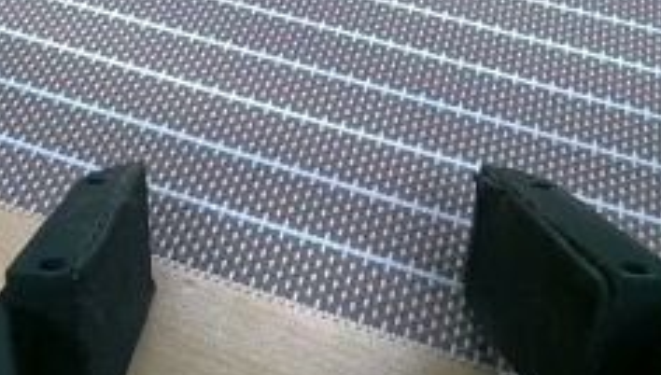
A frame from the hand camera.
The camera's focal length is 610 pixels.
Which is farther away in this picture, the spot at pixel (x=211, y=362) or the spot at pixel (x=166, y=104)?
the spot at pixel (x=166, y=104)
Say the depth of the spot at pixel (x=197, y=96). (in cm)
about 12.5 centimetres
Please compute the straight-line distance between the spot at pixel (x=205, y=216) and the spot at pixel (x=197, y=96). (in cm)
about 2.8 centimetres
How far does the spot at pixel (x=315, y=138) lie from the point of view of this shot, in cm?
about 12.3 centimetres
